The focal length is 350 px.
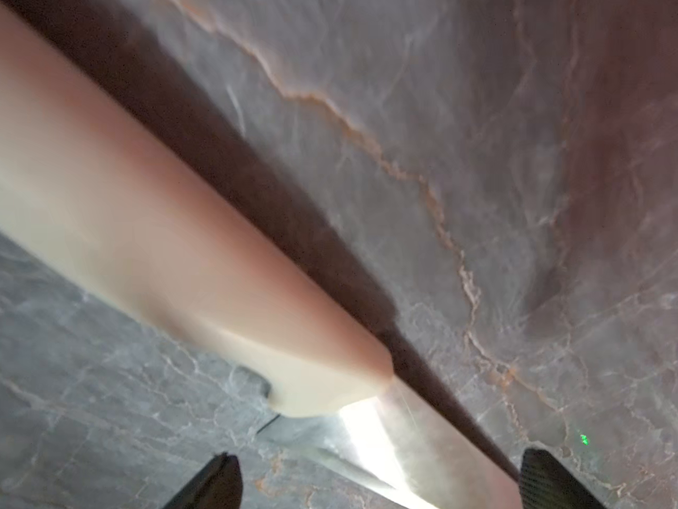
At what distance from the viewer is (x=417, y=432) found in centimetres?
12.1

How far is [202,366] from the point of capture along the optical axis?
10.7 centimetres

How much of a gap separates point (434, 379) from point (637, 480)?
0.149 metres

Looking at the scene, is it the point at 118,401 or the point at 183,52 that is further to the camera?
the point at 118,401

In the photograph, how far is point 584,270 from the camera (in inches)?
3.74

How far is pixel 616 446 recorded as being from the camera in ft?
0.471

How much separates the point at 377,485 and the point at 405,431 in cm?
3.2

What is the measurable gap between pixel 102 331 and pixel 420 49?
10.0 cm

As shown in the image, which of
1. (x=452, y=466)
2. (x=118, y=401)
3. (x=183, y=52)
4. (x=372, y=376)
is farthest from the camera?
(x=452, y=466)

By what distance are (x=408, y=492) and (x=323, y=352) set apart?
9.5cm

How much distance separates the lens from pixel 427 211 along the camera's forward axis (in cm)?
8.5

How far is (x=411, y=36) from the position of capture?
2.64 inches

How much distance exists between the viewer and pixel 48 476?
0.422 ft

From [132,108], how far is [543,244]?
9.8cm

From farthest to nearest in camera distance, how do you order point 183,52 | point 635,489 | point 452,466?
point 635,489 > point 452,466 > point 183,52

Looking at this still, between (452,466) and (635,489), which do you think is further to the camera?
(635,489)

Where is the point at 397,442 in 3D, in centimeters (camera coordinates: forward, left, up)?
(12.2, -2.1, -6.3)

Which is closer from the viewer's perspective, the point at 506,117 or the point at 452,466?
the point at 506,117

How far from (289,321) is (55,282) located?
0.057 meters

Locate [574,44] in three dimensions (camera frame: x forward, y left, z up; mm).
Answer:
(67, -48, 40)

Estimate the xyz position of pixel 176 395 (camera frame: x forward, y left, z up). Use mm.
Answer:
(113, 48, -40)

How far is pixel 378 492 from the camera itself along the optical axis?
0.138 m

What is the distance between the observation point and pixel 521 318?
4.06 inches
